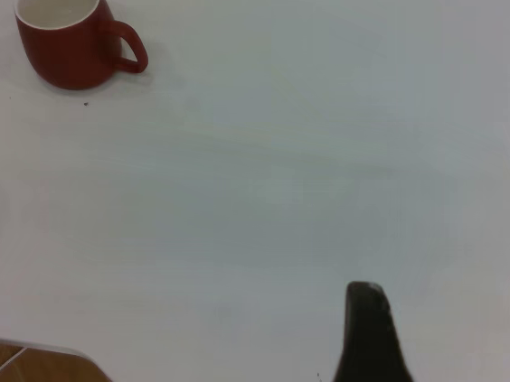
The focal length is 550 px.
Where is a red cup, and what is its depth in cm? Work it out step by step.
Position in the image: (63, 38)
Endpoints: (23, 47), (113, 17)
Span in the image = √((113 - 23)² + (47 - 17)²) = 95 px
Physical span ≈ 9.0 cm
Distance = focal length · physical span / span in the image = 550 · 9.0 / 95 = 52.1 cm
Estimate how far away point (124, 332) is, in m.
0.458
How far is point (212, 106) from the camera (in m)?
0.580
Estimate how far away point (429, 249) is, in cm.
50.0
